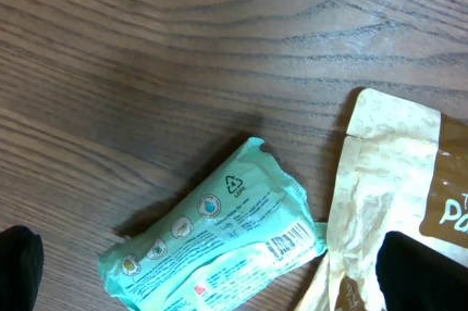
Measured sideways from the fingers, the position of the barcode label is 1.9 inches right.
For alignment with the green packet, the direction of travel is right.
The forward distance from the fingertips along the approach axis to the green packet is 3.0 inches.
